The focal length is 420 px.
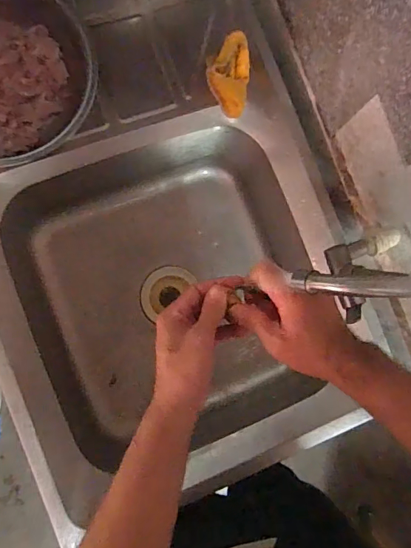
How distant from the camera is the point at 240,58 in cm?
59.8

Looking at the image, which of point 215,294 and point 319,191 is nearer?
point 215,294

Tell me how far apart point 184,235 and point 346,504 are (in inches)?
48.00

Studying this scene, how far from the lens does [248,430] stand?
24.17 inches

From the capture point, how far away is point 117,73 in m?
0.602

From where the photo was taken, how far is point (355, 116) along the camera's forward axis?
56.9cm

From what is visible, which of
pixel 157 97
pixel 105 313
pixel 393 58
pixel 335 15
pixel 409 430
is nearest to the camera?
pixel 409 430

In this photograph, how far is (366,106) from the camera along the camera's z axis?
0.542 metres

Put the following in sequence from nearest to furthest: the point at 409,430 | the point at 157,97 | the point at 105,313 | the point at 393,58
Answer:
the point at 409,430
the point at 393,58
the point at 157,97
the point at 105,313

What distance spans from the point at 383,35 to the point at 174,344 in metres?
0.408

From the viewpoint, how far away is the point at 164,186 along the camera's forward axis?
2.557 ft

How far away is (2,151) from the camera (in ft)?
1.802

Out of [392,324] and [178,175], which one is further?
[178,175]

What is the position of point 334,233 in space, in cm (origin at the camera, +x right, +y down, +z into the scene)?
(19.0, -6.0, 63.3)

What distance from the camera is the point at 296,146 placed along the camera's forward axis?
0.629 metres

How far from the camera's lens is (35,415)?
21.25 inches

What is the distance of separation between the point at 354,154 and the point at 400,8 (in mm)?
184

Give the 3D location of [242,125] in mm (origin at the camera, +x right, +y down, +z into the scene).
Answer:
(54, -221, 640)

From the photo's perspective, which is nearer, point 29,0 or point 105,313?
point 29,0

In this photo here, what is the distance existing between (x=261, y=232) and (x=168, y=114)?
0.912 ft

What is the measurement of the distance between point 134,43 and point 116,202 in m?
0.258

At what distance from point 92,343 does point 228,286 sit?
0.386 metres

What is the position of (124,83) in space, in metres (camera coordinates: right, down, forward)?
(-0.115, -0.268, 0.603)
